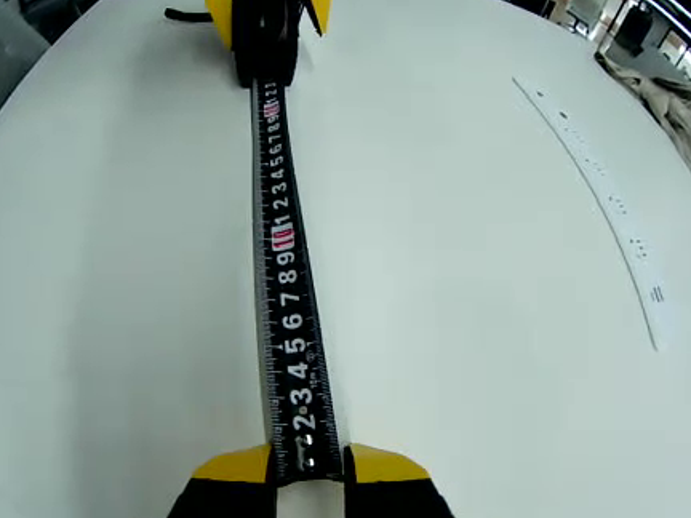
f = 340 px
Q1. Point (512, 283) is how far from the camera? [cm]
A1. About 17.3 cm

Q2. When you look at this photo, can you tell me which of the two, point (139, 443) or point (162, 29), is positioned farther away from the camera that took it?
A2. Point (162, 29)

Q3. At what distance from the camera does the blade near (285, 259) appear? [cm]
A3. About 14.8 cm

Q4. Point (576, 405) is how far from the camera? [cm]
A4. About 14.5 cm

